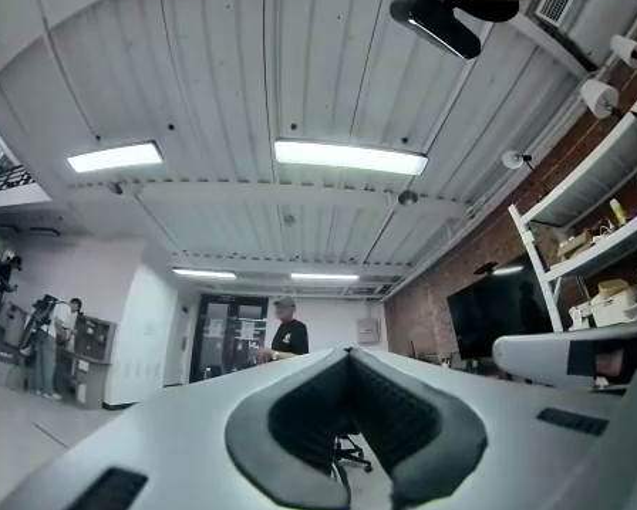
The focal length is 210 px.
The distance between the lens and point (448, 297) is 88.1 inches.
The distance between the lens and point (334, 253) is 156.6 inches.
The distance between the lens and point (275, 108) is 62.6 inches.
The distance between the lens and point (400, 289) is 172.8 inches.
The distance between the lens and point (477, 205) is 85.5 inches.
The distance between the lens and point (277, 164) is 85.0 inches.
